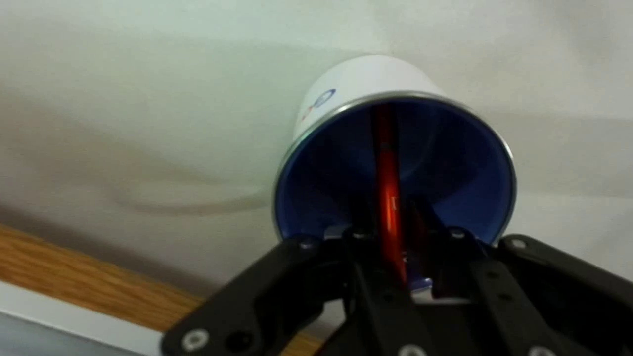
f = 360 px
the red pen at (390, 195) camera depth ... 15.6 cm.
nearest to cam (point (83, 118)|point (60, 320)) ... Point (60, 320).
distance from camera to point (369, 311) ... 8.3 cm.
